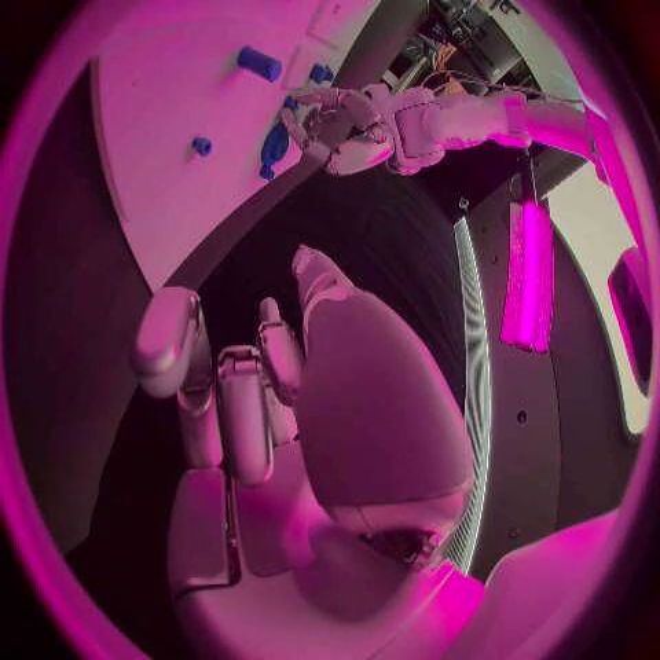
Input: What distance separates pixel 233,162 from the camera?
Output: ~18.7 cm
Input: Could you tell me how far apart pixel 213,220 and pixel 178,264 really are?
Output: ~7.5 cm
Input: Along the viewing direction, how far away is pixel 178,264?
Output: ~20.1 cm
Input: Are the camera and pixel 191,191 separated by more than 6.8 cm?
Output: yes
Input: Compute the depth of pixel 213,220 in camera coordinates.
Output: ~23.0 cm
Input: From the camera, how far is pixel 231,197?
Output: ~23.6 cm
